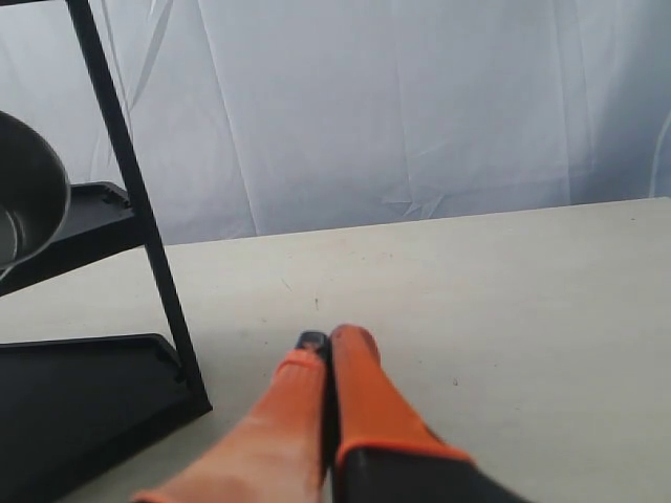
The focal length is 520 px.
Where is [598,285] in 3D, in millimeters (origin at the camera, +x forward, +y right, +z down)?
(511, 258, 56)

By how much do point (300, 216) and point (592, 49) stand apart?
45.8 centimetres

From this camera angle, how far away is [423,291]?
54.2 centimetres

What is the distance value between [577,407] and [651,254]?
0.839 ft

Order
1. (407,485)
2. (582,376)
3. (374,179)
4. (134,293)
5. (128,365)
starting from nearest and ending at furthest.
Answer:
(407,485), (582,376), (128,365), (134,293), (374,179)

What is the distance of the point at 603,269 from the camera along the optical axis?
21.04 inches

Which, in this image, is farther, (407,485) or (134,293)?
(134,293)

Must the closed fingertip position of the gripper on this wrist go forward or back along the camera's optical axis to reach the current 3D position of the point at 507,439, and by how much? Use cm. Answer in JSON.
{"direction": "forward", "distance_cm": 23.8}

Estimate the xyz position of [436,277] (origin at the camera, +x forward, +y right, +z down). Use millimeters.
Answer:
(567, 112, 53)

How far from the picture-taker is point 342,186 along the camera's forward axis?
0.775 m

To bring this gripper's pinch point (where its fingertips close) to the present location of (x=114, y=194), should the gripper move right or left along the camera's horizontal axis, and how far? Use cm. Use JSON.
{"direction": "left", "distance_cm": 16.1}

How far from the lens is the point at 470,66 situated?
690 millimetres

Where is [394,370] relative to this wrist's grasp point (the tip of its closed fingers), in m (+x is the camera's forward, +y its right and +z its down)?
(0.318, 0.052, 0.088)

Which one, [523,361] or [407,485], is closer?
[407,485]

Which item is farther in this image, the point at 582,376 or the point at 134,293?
the point at 134,293

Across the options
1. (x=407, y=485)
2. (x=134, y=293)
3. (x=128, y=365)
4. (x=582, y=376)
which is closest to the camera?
(x=407, y=485)

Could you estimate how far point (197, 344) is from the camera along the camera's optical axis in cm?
51.7

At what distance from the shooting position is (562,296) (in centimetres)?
50.3

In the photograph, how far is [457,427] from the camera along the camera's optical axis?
0.375 m

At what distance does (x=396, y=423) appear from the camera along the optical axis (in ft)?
0.254

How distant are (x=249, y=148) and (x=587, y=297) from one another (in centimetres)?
49.3

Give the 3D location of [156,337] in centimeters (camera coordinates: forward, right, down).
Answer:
(50.4, -17.2, 10.6)

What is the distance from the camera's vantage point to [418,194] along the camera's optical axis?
30.22 inches

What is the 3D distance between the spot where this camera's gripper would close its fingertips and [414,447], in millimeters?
50

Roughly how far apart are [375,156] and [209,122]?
249 millimetres

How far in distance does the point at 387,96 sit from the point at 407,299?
31.4 cm

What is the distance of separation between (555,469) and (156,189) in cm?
67.2
